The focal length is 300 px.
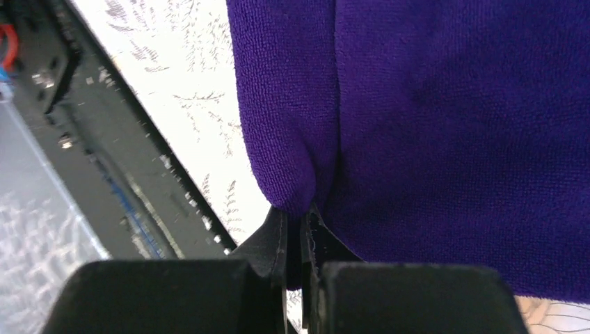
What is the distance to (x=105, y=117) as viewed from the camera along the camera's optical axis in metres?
0.220

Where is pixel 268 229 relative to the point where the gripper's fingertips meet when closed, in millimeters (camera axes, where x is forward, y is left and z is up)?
(-47, 9, -3)

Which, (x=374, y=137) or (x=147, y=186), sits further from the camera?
(x=147, y=186)

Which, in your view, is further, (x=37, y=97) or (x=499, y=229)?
(x=37, y=97)

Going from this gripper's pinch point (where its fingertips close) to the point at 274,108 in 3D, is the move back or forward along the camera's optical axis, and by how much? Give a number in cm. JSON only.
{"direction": "back", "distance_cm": 3.3}

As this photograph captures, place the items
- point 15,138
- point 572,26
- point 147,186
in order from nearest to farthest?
point 572,26
point 147,186
point 15,138

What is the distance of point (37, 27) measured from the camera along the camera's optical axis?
0.222 metres

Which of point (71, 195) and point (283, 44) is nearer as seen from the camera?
point (283, 44)

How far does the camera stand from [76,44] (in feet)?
0.708

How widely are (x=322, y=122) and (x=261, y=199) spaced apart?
0.224 feet

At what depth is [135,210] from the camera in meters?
0.228

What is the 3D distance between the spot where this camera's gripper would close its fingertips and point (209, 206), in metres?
0.074

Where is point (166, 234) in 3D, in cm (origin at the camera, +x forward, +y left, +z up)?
(21.9, 9.6, -4.7)

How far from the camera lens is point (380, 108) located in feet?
0.424

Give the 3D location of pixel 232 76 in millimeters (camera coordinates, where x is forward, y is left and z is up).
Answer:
(165, 36, 52)

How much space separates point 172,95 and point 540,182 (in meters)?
0.191

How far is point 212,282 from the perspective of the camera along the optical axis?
0.032m

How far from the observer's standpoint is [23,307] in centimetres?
36.6

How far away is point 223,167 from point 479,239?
13.6 centimetres

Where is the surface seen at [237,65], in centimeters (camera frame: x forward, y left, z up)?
(11.8, 2.4, 4.1)

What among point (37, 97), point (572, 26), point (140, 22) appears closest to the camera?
point (572, 26)

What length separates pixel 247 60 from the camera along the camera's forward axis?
0.377 feet

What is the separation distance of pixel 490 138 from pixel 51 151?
32.1cm

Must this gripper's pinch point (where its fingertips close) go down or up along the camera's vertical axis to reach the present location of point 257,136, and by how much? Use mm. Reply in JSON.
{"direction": "up", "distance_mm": 31}

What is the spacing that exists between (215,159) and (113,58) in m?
0.105

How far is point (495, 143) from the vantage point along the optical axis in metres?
0.114
